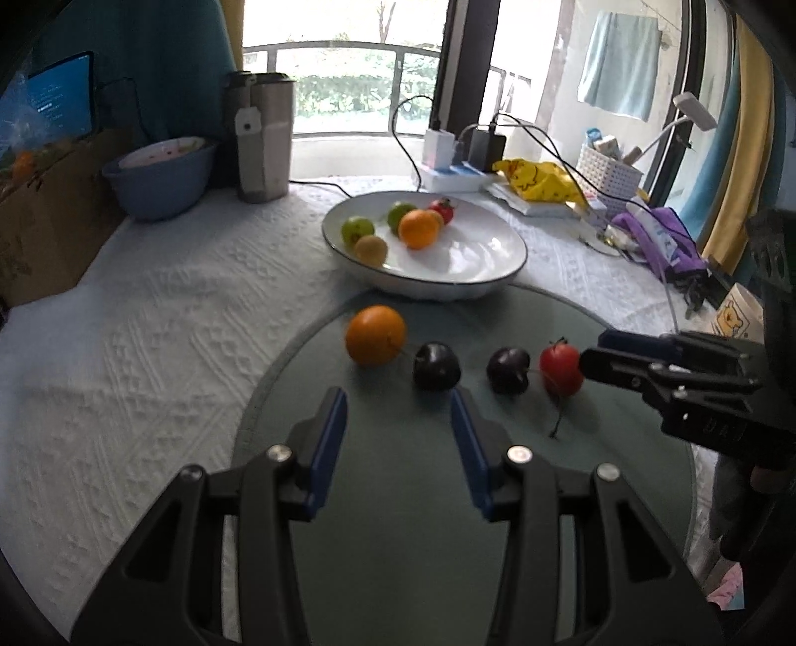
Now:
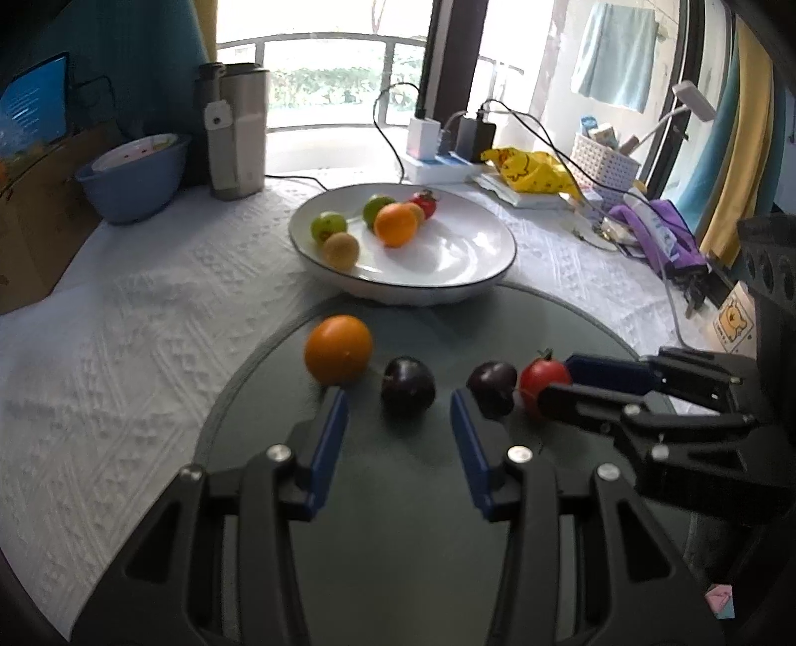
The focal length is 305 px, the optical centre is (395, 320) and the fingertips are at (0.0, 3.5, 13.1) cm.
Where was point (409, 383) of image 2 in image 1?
[439, 364]
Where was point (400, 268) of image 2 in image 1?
[424, 267]
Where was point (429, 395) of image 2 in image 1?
[455, 375]
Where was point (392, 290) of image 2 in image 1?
[420, 286]
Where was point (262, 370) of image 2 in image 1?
[301, 356]
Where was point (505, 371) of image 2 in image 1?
[520, 356]
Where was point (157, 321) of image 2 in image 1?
[193, 311]
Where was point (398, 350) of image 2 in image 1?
[428, 336]
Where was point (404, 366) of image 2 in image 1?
[434, 350]
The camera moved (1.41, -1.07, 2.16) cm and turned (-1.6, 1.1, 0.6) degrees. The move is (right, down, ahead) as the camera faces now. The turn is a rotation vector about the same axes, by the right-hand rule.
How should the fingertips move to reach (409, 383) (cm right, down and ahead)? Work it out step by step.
In image 1: (439, 364)
Lens distortion: small
Corrected for the turn = (439, 364) rotated by (1.6, -1.1, -0.6) degrees = (433, 355)
Parallax in y = 355 - 383 = -28 px
Pixels from centre = 355 - 320 = 35 px
Depth = (focal length · move down - pixels from centre · move ahead) / parallax = (305 · (-1.07) - 35 · 2.16) / (-28) = (-326.35 - 75.6) / (-28) = -401.95 / (-28) = 14.4 cm
Right of the camera = (x - centre x) · depth / focal length = (409 - 395) · 14.4 / 305 = 0.7 cm
Down from the camera = (y - centre y) · depth / focal length = (383 - 320) · 14.4 / 305 = 3.0 cm
Offset = (right, down, depth) - fingertips = (0.7, 3.0, 14.4) - (0.0, 3.5, 13.1) = (0.7, -0.5, 1.3) cm
Between the fingers? maybe
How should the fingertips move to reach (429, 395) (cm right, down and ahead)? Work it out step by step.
In image 1: (455, 375)
Lens distortion: small
Corrected for the turn = (455, 375) rotated by (1.6, -1.1, -0.6) degrees = (449, 365)
Parallax in y = 365 - 395 = -30 px
Pixels from centre = 365 - 320 = 45 px
Depth = (focal length · move down - pixels from centre · move ahead) / parallax = (305 · (-1.07) - 45 · 2.16) / (-30) = (-326.35 - 97.2) / (-30) = -423.55 / (-30) = 14.1 cm
Right of the camera = (x - centre x) · depth / focal length = (429 - 395) · 14.1 / 305 = 1.6 cm
Down from the camera = (y - centre y) · depth / focal length = (395 - 320) · 14.1 / 305 = 3.5 cm
Offset = (right, down, depth) - fingertips = (1.6, 3.5, 14.1) - (0.0, 3.5, 13.1) = (1.6, 0.0, 1.0) cm
Between the fingers? maybe
